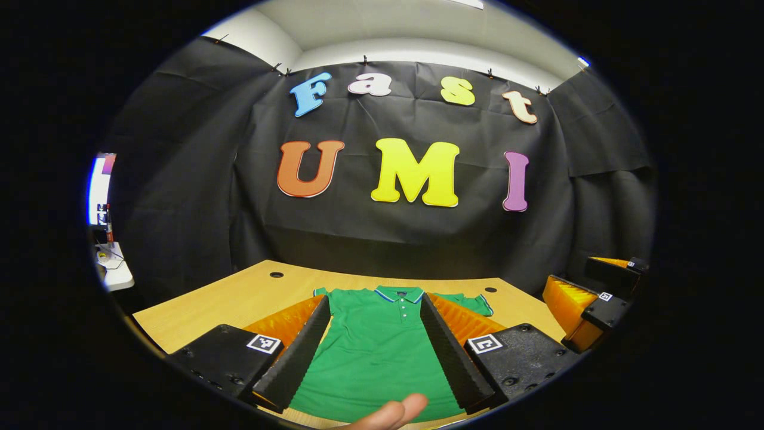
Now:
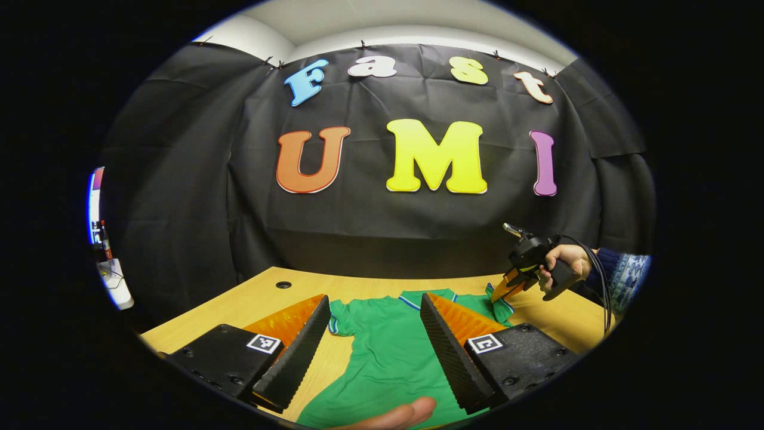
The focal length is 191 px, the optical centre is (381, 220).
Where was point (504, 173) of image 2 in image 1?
[476, 189]
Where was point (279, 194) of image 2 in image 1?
[278, 195]
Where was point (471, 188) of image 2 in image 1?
[443, 202]
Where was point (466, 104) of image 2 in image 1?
[449, 124]
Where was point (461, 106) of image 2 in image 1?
[444, 126]
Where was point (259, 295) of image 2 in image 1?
[253, 283]
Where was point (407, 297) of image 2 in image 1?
[382, 291]
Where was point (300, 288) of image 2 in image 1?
[291, 278]
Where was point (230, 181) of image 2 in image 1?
[234, 180]
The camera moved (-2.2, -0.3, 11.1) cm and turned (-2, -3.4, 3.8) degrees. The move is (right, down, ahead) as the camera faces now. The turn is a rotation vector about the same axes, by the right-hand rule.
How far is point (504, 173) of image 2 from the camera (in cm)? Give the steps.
Same point in image 1: (476, 189)
Lens distortion: too large to triangulate
Depth ≈ 55.2 cm
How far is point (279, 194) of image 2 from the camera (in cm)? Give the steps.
Same point in image 1: (278, 195)
Lens distortion: too large to triangulate
Depth ≈ 64.2 cm
